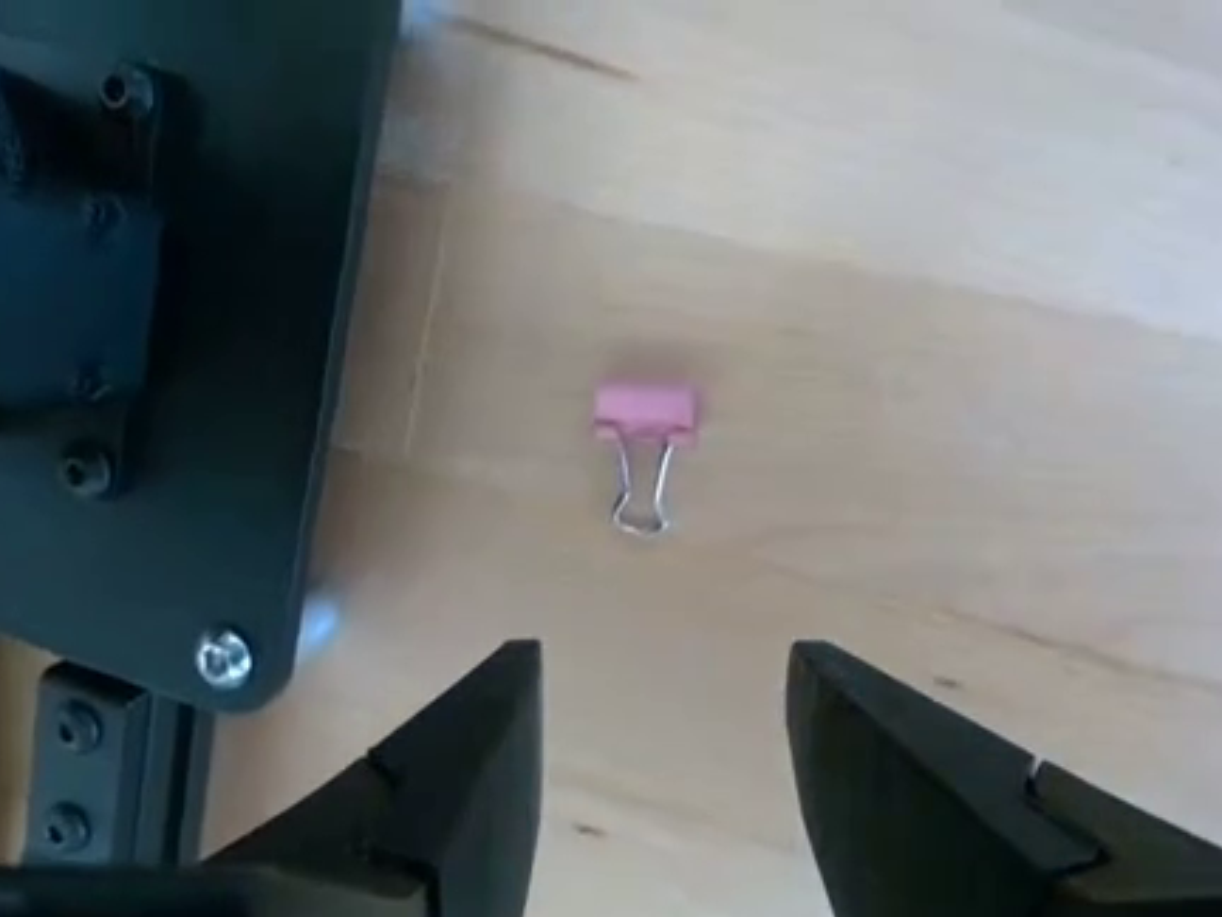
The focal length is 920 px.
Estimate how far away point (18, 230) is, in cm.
10.2
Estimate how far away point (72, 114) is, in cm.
13.2
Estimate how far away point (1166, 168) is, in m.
0.119
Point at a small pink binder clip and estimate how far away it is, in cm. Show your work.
Location: (646, 411)
Opposite edges: (646, 386), (646, 536)
Apparent size = 536 - 386 = 150 px
Actual size ~ 2.3 cm
Depth = focal length * actual size / apparent size = 920 * 2.3 / 150 = 14.1 cm
